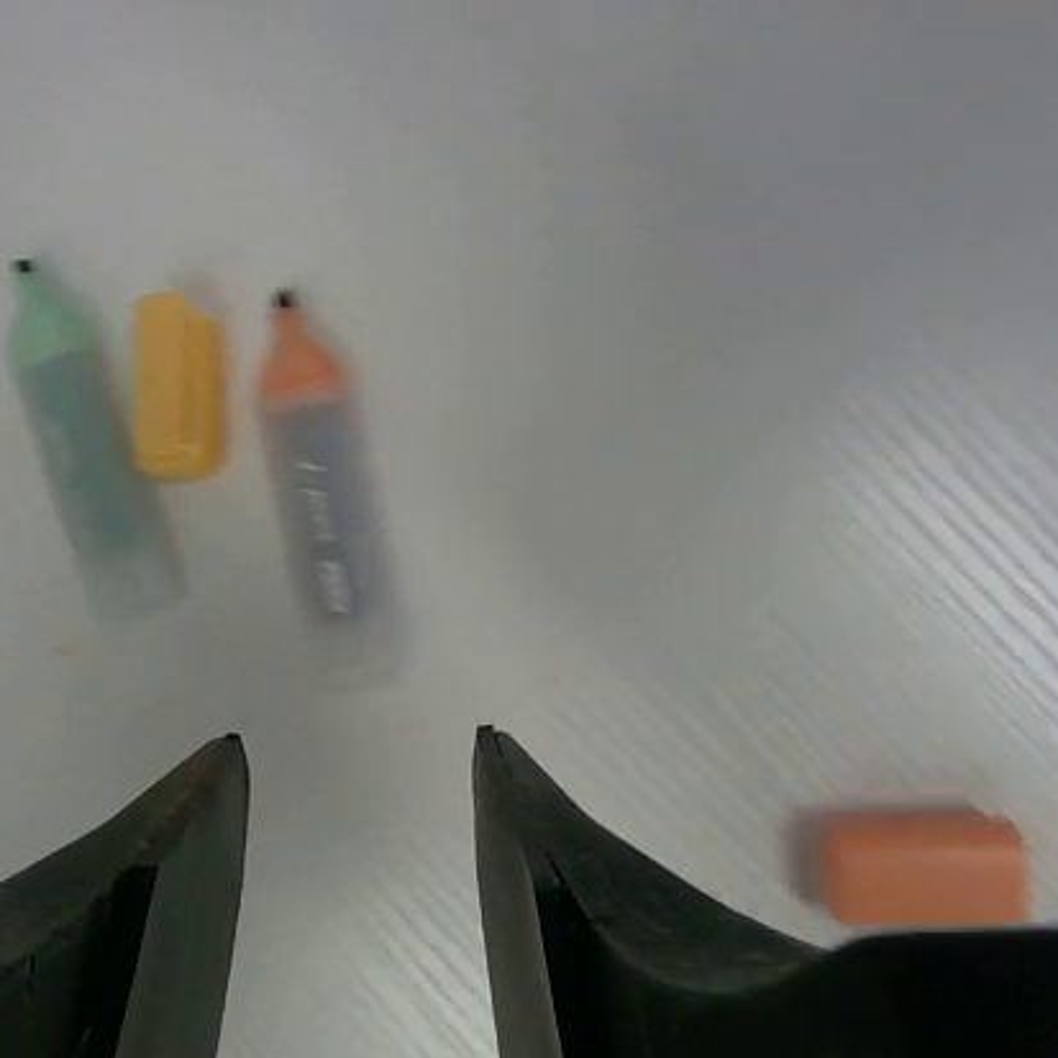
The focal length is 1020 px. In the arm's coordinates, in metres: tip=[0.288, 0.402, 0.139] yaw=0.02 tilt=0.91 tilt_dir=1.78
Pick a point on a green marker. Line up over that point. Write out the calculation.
Green marker: at (57, 357)
Spot straight below the gripper: (475, 703)
Gap right in the image ≈ -0.111 m
Gap up in the image ≈ 0.093 m
Image right, in the arm's axes = (cos(yaw), sin(yaw)) = (cos(0.02), sin(0.02)) = (1.000, 0.020)
Image up, in the arm's axes = (-sin(yaw), cos(yaw)) = (-0.020, 1.000)
Move = gap right × image right + gap up × image up = -0.111 × (1.000, 0.020) + 0.093 × (-0.020, 1.000) = (-0.113, 0.091) m
Target = tip + move = (0.288, 0.402) + (-0.113, 0.091) = (0.175, 0.493) m
Distance to move = √((-0.113)² + 0.091²) = 0.145 m
Lined up already (within 0.02 m)? 0.145 ≥ 0.02, so no
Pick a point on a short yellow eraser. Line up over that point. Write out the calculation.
Short yellow eraser: at (175, 339)
Spot straight below the gripper: (475, 703)
Gap right in the image ≈ -0.071 m
Gap up in the image ≈ 0.092 m
Image right, in the arm's axes = (cos(yaw), sin(yaw)) = (cos(0.02), sin(0.02)) = (1.000, 0.020)
Image up, in the arm's axes = (-sin(yaw), cos(yaw)) = (-0.020, 1.000)
Move = gap right × image right + gap up × image up = -0.071 × (1.000, 0.020) + 0.092 × (-0.020, 1.000) = (-0.073, 0.091) m
Target = tip + move = (0.288, 0.402) + (-0.073, 0.091) = (0.215, 0.493) m
Distance to move = √((-0.073)² + 0.091²) = 0.117 m
Lined up already (within 0.02 m)? 0.117 ≥ 0.02, so no
